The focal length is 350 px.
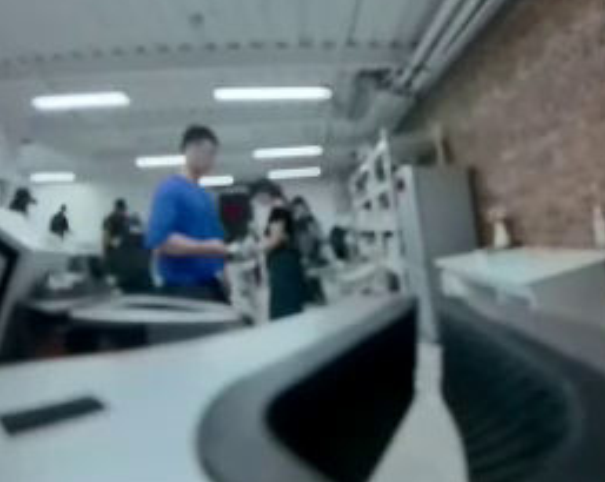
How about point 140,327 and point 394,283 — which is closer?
point 140,327

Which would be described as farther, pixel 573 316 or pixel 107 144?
pixel 107 144

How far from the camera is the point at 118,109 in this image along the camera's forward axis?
4.438 m

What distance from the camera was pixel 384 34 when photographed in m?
2.931

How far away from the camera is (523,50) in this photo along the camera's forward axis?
171.8 cm

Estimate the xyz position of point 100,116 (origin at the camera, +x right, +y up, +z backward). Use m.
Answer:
(-2.739, 1.430, -4.482)

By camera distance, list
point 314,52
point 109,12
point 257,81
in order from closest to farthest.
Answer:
point 109,12 < point 314,52 < point 257,81

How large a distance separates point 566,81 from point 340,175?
403.9 cm

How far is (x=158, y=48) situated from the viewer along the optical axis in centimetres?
322.1

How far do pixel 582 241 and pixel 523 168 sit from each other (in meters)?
0.693

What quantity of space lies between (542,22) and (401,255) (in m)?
2.473

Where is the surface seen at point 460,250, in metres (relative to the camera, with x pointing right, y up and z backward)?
(1.309, -0.132, -2.847)

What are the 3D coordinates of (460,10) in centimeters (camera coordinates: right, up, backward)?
(103.8, 159.9, -191.8)

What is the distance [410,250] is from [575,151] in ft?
5.970

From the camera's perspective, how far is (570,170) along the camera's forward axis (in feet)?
5.148

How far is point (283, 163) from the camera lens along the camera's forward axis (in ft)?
17.256

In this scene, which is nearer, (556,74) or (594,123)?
(594,123)

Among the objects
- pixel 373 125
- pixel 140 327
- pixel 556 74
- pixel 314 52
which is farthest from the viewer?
pixel 373 125

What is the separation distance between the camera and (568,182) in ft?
5.274

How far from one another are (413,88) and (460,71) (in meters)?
0.769

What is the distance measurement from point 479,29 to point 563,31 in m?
1.062

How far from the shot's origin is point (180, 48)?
10.581ft

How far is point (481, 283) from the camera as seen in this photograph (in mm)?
1913
